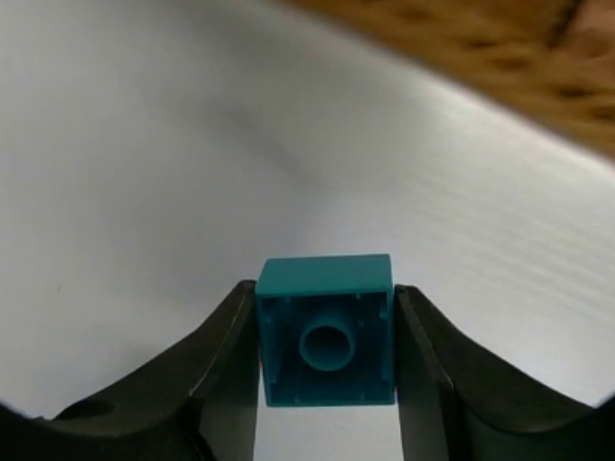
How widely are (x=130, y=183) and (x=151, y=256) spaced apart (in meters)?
0.028

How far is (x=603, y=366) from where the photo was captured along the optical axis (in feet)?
0.717

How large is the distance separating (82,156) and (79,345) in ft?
0.251

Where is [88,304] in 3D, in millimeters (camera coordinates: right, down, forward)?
(-85, 28, 235)

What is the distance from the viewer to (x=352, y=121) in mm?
202

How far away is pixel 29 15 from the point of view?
0.204 m

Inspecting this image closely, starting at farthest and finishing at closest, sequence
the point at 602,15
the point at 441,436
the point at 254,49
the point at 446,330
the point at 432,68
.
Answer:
the point at 254,49, the point at 602,15, the point at 432,68, the point at 446,330, the point at 441,436

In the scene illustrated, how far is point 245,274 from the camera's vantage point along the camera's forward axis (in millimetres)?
224

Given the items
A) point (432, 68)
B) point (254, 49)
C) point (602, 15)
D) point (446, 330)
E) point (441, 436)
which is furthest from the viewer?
point (254, 49)

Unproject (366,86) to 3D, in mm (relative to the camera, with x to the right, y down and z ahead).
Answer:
(20, -48, 198)

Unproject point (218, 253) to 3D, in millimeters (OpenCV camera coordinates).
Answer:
(-33, 8, 222)

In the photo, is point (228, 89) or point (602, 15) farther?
point (228, 89)

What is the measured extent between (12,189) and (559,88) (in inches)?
7.52

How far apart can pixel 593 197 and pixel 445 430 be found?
149 mm

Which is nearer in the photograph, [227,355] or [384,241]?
[227,355]

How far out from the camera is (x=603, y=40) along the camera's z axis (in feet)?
0.550

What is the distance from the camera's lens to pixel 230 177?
0.699ft

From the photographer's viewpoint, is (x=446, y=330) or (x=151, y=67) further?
(x=151, y=67)

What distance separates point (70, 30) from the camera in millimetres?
204

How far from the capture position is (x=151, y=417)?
0.230ft

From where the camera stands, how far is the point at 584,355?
21.8cm

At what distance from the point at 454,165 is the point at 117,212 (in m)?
0.123

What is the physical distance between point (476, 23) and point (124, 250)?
0.498 feet
